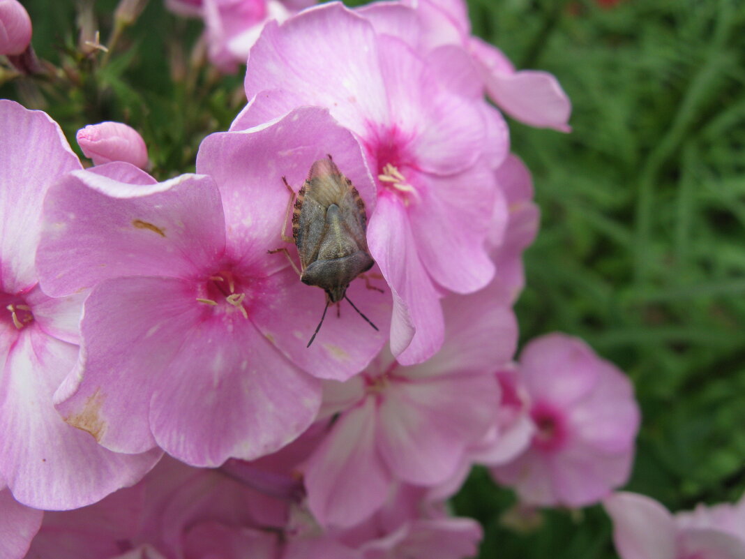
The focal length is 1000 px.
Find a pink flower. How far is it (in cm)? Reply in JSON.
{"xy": [201, 299], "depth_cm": 8.8}
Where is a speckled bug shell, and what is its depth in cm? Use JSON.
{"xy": [330, 230], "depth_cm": 8.5}
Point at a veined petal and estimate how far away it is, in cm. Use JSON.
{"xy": [128, 229], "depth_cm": 8.3}
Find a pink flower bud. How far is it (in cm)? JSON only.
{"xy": [112, 144], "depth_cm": 8.8}
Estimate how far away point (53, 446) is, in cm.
8.7
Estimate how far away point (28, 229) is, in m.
0.09
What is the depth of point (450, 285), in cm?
9.8
